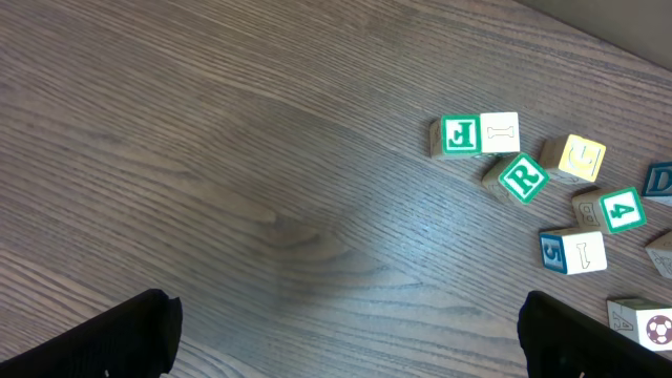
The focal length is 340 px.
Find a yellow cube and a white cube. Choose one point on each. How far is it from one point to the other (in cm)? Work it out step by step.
Yellow cube: pixel (572, 155), depth ≈ 25.8 cm
White cube: pixel (572, 246), depth ≈ 25.4 cm
Gap across the image ≈ 6.8 cm
Depth gap = 25.8 - 25.4 = 0.4 cm
Distance = sqrt(gap across the image^2 + depth gap^2) = sqrt(6.8^2 + 0.4^2) = 6.8 cm
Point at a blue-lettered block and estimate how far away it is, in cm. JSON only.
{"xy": [656, 192], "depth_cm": 27.3}
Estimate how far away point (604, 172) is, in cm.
28.9
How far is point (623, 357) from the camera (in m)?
0.061
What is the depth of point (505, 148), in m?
0.257
